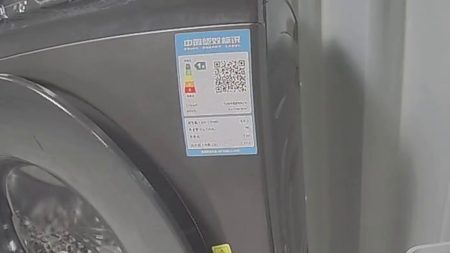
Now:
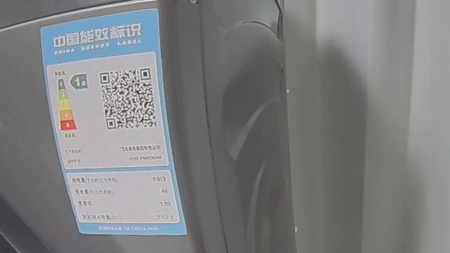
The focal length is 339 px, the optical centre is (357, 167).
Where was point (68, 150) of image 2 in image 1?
[187, 105]
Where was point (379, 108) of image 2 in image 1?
[375, 100]
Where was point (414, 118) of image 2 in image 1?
[405, 109]
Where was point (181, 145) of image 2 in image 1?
[258, 102]
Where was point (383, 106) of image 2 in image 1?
[378, 98]
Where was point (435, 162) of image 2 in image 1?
[423, 146]
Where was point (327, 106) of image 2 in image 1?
[331, 98]
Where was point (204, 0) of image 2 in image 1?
[267, 23]
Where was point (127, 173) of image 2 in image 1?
[225, 117]
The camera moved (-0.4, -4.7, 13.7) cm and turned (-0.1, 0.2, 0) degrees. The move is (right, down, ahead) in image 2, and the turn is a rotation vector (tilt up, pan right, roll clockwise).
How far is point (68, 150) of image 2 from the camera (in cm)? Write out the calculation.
In image 1: (187, 105)
Lens distortion: too large to triangulate
Depth by eye ≈ 13.8 cm
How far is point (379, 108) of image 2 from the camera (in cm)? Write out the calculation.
In image 1: (375, 100)
Lens distortion: small
With the camera's turn undone = (375, 100) rotated by (0.1, -0.2, 0) degrees = (374, 99)
Shift in y = 99 - 108 = -9 px, too small to triangulate
Depth by eye ≈ 68.3 cm
